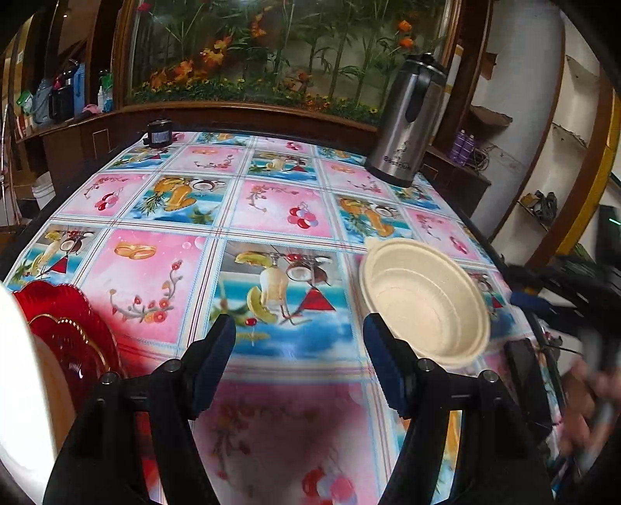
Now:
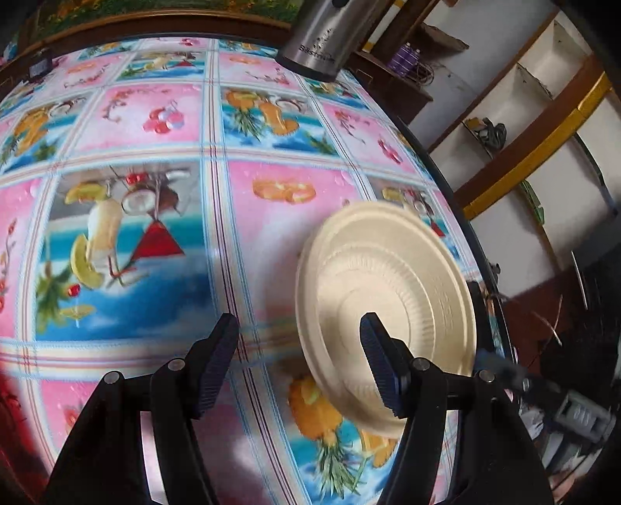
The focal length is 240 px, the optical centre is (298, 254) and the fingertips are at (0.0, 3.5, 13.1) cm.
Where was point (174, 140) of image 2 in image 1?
[315, 235]
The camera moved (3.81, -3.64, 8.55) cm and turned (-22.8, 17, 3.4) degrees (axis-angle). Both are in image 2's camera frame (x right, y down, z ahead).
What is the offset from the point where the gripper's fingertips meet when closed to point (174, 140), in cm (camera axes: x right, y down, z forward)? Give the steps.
Match in image 1: (315, 235)
Lens distortion: too large to triangulate
Depth ≈ 16.8 cm
Right of the camera ≈ -10.6 cm
Down from the camera ≈ -9.7 cm
Offset = (right, down, depth) − fingertips = (-10.6, -9.7, 16.8) − (0.0, 3.5, 13.1) = (-10.6, -13.2, 3.7) cm
Is that point where the fingertips would close? no
